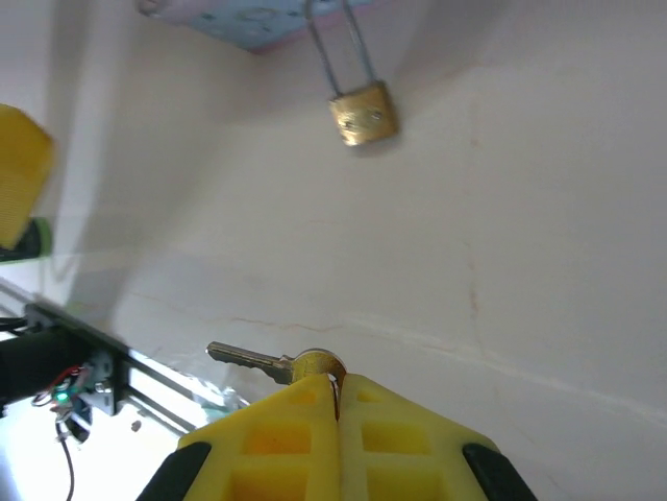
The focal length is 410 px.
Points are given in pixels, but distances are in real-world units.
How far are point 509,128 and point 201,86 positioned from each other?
0.688ft

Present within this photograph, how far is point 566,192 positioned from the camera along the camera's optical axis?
0.561 ft

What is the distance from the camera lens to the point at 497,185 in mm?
186

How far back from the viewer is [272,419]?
7.2 centimetres

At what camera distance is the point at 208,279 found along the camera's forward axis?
0.30 metres

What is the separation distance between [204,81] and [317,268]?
0.16 metres

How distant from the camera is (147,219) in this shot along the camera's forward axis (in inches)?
13.40

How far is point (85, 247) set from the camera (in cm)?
40.4

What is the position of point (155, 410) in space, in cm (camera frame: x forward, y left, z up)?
(36.7, 15.8, -14.4)

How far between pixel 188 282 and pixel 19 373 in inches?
8.42

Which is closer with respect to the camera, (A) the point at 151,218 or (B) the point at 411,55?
(B) the point at 411,55

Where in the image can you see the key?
(255,359)

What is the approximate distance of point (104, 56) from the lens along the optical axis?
0.35m

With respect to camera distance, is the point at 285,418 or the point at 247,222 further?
the point at 247,222

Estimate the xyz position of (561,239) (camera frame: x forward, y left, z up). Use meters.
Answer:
(0.174, -0.098, 0.005)

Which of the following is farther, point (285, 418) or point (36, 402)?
point (36, 402)

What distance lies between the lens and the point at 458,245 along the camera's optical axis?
19.9 centimetres

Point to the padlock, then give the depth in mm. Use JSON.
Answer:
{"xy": [363, 113], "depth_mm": 200}

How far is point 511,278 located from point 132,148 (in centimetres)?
30.9
